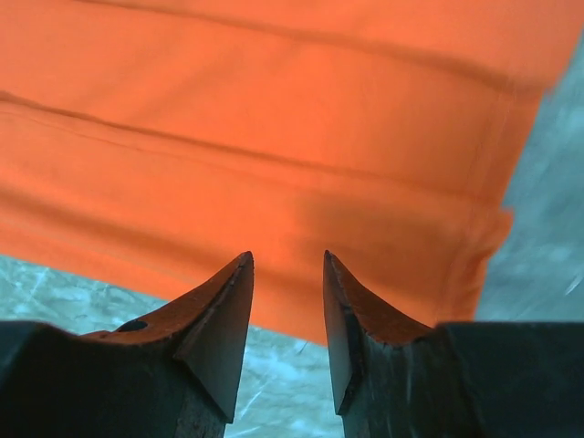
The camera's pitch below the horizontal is 69°.
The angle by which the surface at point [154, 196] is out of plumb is 90°.
